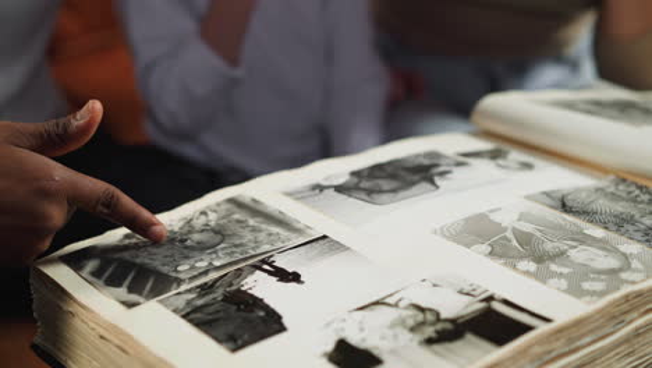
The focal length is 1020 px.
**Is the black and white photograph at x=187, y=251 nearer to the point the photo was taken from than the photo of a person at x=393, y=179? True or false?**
True

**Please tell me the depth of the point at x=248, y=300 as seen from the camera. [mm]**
563 millimeters

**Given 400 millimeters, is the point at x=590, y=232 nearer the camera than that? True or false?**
False

